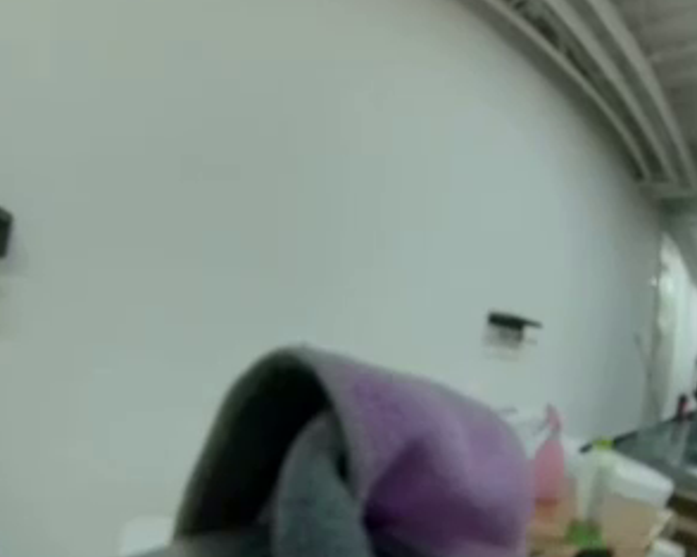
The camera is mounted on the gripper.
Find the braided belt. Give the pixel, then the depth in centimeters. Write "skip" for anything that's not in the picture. skip
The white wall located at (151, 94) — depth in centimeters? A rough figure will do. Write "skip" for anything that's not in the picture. The white wall located at (151, 94) lies at roughly 80 cm from the camera.
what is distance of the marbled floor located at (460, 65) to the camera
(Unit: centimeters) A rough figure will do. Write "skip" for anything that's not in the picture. skip
